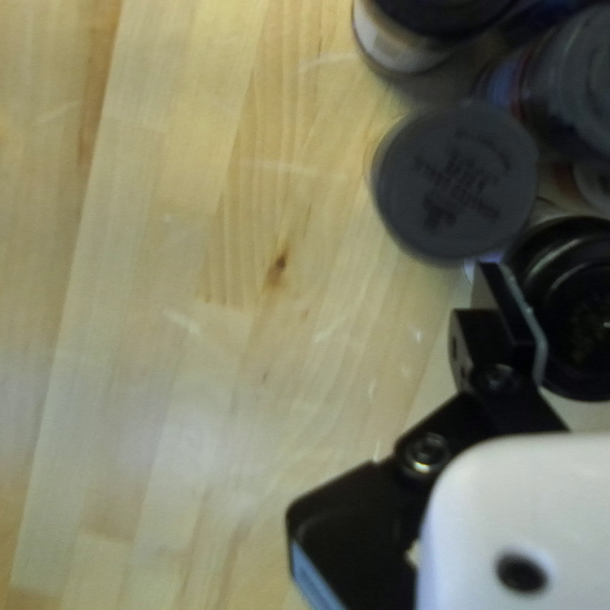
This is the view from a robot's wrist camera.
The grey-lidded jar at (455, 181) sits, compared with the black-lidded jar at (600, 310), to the left in the photo.
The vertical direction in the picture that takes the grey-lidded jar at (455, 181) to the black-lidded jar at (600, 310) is down.
